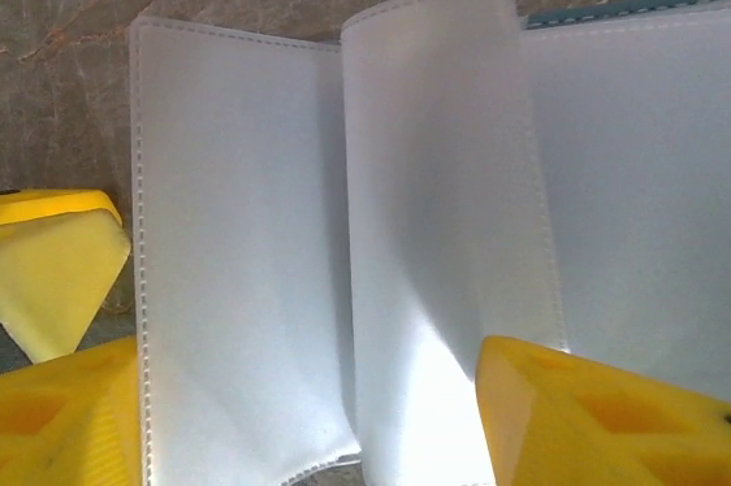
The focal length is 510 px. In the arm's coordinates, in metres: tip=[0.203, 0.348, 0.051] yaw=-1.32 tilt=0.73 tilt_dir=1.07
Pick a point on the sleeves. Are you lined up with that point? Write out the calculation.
Sleeves: pixel (432, 187)
Spot straight below the gripper: (371, 333)
Offset right in the picture ≈ 0.014 m
Offset up in the picture ≈ 0.031 m
Picture right, in the arm's axes = (cos(yaw), sin(yaw)) = (cos(-1.32), sin(-1.32)) = (0.248, -0.969)
Picture up, in the arm's axes = (-sin(yaw), cos(yaw)) = (0.969, 0.248)
Move = offset right × picture right + offset up × picture up = 0.014 × (0.248, -0.969) + 0.031 × (0.969, 0.248) = (0.034, -0.006) m
Target = tip + move = (0.203, 0.348) + (0.034, -0.006) = (0.237, 0.342) m
Length of the move = √(0.034² + (-0.006)²) = 0.035 m
Lined up (within 0.02 m)? 0.035 ≥ 0.02, so no
